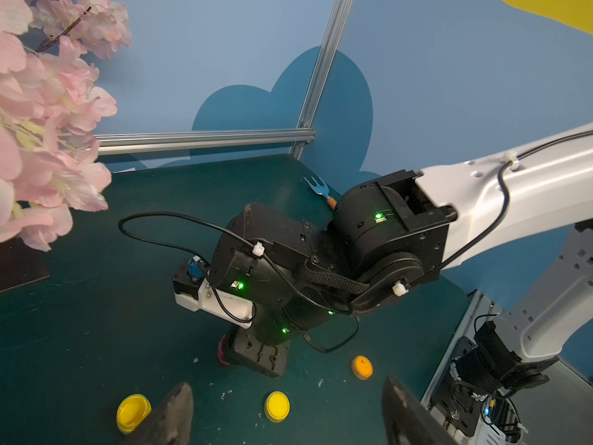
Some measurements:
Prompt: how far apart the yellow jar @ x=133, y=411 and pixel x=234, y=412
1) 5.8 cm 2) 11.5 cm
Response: 2

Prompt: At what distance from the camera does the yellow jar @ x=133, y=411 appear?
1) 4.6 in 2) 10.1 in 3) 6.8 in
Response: 2

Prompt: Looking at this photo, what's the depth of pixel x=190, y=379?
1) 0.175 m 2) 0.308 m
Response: 2

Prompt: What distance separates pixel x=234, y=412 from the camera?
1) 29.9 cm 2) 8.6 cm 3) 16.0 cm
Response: 1

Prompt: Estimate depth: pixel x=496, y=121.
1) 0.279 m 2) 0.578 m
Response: 2

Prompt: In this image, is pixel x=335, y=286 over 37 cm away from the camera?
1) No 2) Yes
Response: 1

